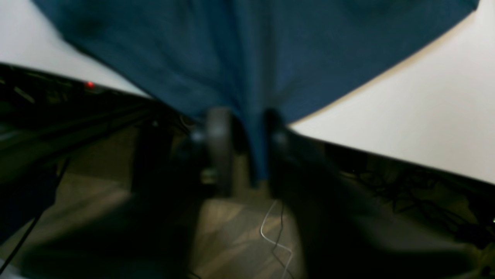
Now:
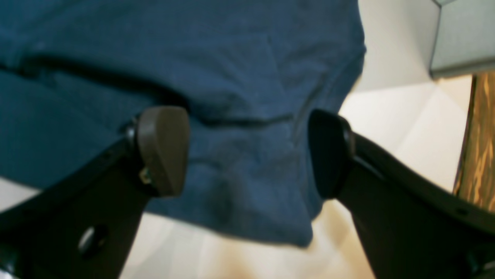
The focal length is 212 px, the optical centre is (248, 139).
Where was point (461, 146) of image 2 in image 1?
out of view
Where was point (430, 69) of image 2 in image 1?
out of view
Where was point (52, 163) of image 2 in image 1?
out of view
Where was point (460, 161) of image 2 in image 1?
out of view
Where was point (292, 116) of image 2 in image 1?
out of view
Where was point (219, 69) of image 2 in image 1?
out of view
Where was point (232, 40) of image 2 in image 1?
out of view
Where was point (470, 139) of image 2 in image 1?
out of view
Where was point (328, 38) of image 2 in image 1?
out of view
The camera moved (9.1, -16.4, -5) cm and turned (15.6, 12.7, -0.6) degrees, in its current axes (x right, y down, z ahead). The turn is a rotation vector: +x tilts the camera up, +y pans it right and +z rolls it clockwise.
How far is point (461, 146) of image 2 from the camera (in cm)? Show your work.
In image 1: out of view, so can't triangulate
Depth: about 29.5 cm
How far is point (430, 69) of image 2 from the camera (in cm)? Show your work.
In image 1: out of view, so can't triangulate
Depth: about 26.4 cm
